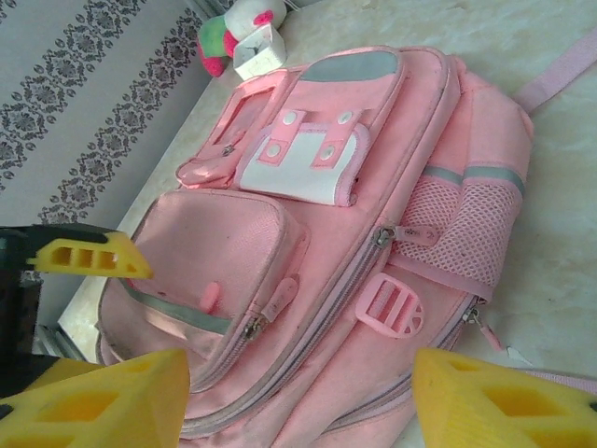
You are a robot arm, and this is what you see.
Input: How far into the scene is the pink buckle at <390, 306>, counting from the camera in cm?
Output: roughly 22.4 cm
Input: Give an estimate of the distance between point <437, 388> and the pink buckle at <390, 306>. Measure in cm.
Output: roughly 14.7 cm
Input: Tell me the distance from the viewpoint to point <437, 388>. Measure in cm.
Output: roughly 8.0 cm
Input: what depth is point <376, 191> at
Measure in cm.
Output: roughly 24.7 cm
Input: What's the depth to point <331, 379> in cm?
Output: roughly 21.6 cm
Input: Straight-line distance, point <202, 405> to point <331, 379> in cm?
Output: roughly 7.8 cm
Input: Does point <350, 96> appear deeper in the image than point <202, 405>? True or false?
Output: true
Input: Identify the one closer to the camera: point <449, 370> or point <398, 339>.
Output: point <449, 370>
